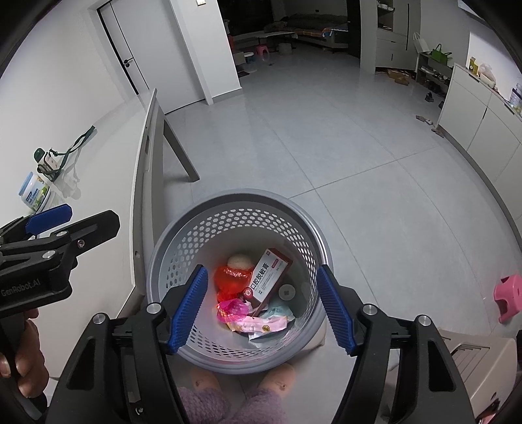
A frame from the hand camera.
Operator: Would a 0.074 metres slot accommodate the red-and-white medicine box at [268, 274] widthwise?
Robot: Yes.
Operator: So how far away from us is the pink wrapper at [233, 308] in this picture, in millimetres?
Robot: 407 millimetres.
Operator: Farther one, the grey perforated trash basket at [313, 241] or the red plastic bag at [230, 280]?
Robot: The red plastic bag.
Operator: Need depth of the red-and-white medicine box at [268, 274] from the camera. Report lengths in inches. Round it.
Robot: 15 inches.
